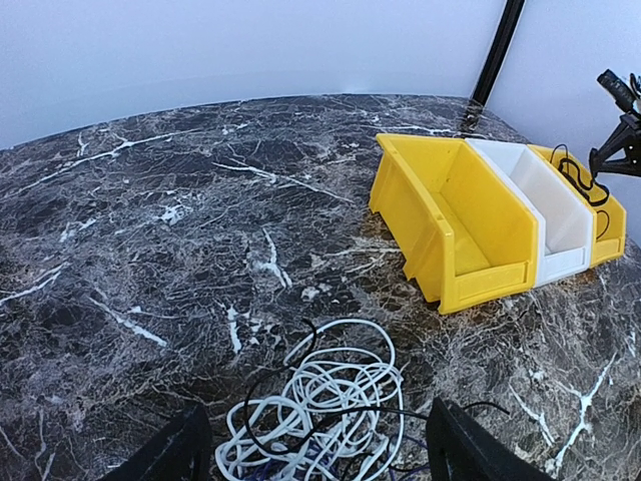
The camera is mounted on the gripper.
Input: Which way, right or left, should the robot turn its wrist to bring the yellow bin at (464, 232) to the middle of the picture?
Output: Right.
Input: Suppose the image is cut in two down the middle and only the right piece is saved. Is the yellow bin at (464, 232) in the saved piece?
Output: Yes.
